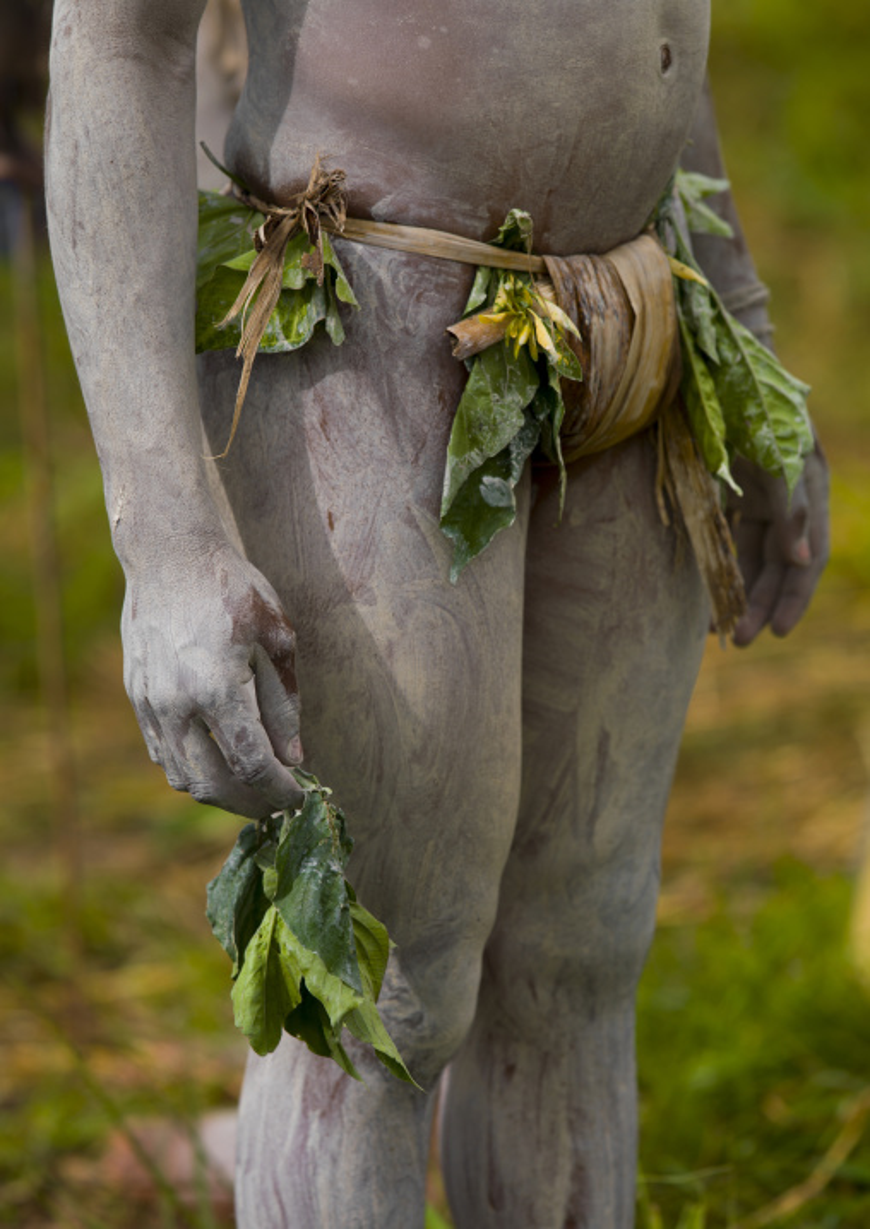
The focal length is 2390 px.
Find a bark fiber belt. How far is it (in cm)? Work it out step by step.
Position in the image: (610, 367)
Opposite edges: (315, 165), (744, 610)
Span in the image = √((744 − 315)² + (610 − 165)²) = 618 px
Real span ≈ 39.1 cm
Depth = focal length × real span / span in the image = 2390 × 39.1 / 618 = 151.2 cm
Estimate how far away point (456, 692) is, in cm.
146.2
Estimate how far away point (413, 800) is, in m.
1.472
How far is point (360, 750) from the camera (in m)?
1.459
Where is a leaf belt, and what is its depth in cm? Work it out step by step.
Position in the image: (572, 367)
Opposite edges: (213, 259), (804, 449)
Span in the image = √((804 − 213)² + (449 − 259)²) = 621 px
Real span ≈ 38.9 cm
Depth = focal length × real span / span in the image = 2390 × 38.9 / 621 = 149.7 cm
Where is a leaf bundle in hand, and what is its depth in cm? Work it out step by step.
Position in the image: (302, 937)
Opposite edges: (295, 772), (350, 1074)
Span in the image = √((350 − 295)² + (1074 − 772)²) = 307 px
Real span ≈ 18.0 cm
Depth = focal length × real span / span in the image = 2390 × 18.0 / 307 = 140.1 cm
